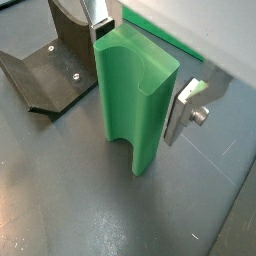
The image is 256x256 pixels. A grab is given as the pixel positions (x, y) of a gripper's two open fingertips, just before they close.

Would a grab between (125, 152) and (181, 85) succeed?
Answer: Yes

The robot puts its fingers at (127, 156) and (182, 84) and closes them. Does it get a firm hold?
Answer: Yes

